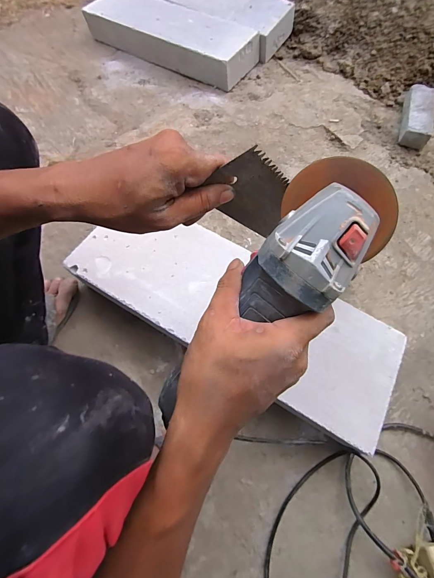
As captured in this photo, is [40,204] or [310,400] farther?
[310,400]

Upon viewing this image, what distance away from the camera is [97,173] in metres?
0.229

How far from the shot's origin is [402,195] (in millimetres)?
702

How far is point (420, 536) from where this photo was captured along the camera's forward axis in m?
0.490

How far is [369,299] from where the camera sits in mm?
639

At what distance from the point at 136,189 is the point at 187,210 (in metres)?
0.044

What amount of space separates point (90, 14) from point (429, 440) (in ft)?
4.855

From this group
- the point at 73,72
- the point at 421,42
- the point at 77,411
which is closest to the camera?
the point at 77,411

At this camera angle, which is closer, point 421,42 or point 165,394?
point 165,394

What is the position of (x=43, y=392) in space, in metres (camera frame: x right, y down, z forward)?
(-0.086, 0.049, 0.176)

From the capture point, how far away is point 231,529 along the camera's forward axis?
52.5 centimetres

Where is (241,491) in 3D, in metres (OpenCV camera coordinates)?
(0.046, 0.309, 0.539)

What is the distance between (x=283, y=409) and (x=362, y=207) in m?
0.449

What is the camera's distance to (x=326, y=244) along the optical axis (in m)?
0.210

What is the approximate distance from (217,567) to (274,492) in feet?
0.397

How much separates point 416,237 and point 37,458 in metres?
0.788

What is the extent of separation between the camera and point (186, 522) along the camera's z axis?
242 mm

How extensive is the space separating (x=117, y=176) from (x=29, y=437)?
16.4 cm

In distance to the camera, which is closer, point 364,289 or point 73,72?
point 364,289

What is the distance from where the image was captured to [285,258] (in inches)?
8.21

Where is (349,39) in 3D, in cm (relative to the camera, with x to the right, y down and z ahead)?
(44.6, -84.3, 84.7)

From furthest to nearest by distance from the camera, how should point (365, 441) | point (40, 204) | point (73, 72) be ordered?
point (73, 72) > point (365, 441) > point (40, 204)

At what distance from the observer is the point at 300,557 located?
1.653 ft
